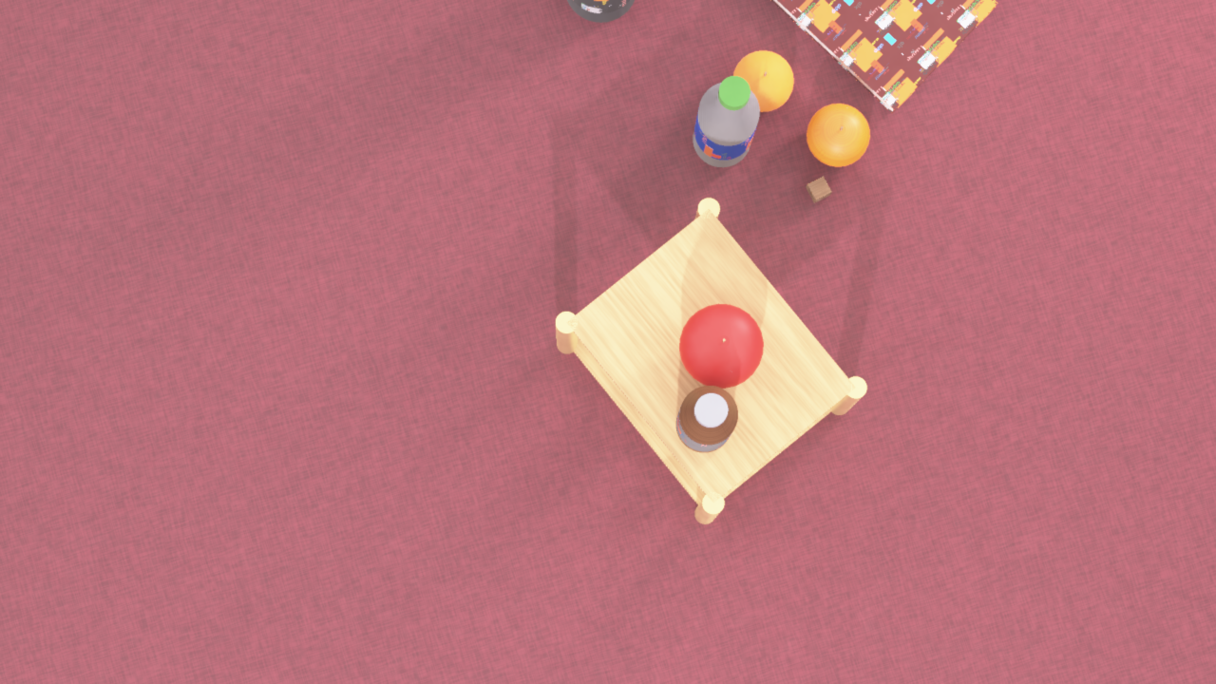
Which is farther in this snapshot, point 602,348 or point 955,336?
point 955,336

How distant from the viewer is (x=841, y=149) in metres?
2.799

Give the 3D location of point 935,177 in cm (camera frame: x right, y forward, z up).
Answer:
(33.7, 285.2, 17.0)

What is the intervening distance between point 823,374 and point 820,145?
0.274 m

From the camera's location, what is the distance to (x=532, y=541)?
9.188ft

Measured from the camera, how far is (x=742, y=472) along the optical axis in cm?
264.4

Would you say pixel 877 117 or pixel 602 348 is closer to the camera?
pixel 602 348

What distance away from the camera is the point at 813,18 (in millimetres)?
2852

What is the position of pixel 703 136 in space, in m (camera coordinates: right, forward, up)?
(0.095, 2.748, 0.204)

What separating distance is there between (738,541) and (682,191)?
36.3 centimetres

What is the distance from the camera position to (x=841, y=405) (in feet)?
8.981

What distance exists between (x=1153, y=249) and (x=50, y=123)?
114.2cm

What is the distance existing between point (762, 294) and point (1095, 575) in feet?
1.531

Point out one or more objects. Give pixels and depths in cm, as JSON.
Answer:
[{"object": "block", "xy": [818, 189], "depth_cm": 282.9}]

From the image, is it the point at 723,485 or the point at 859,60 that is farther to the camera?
the point at 859,60

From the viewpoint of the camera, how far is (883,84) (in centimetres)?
284.4

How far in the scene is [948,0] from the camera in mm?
2856

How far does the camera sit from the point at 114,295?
2.826 m
